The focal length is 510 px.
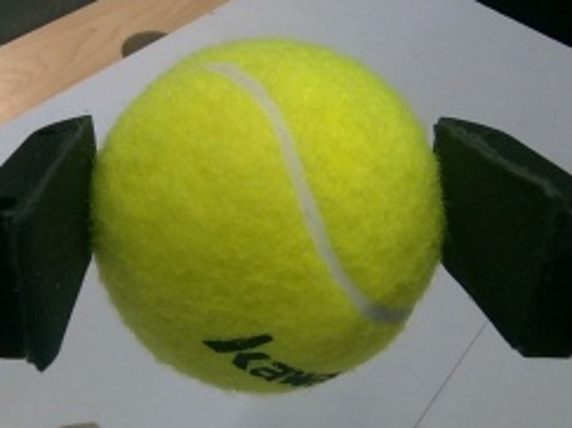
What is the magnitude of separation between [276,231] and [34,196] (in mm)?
37

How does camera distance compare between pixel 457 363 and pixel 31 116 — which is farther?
pixel 31 116

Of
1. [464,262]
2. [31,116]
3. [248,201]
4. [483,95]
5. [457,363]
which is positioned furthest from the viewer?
[483,95]

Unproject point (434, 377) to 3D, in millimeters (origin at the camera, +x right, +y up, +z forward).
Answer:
(73, -82, 267)

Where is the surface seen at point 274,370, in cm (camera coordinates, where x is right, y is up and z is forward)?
(-0.2, -2.2, 7.4)

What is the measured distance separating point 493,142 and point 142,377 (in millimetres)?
200

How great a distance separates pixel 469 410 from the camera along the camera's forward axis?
0.261m

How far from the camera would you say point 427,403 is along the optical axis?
0.259 metres

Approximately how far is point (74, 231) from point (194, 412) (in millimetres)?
172

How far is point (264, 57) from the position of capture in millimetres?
74

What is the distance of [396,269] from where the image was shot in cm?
7.5

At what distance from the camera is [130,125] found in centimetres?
7.5

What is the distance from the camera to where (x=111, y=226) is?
0.075 m

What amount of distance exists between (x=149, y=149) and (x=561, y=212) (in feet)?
0.196

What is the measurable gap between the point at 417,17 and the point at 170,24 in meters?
0.219

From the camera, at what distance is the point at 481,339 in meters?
0.284

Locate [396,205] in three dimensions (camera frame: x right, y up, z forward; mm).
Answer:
(15, 1, 73)

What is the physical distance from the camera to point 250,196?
6.5 cm

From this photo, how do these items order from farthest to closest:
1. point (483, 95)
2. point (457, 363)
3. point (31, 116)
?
point (483, 95), point (31, 116), point (457, 363)

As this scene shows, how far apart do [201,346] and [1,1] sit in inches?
70.90

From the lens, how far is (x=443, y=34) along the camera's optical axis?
449 millimetres

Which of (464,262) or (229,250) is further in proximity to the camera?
(464,262)

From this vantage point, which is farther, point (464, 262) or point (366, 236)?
point (464, 262)
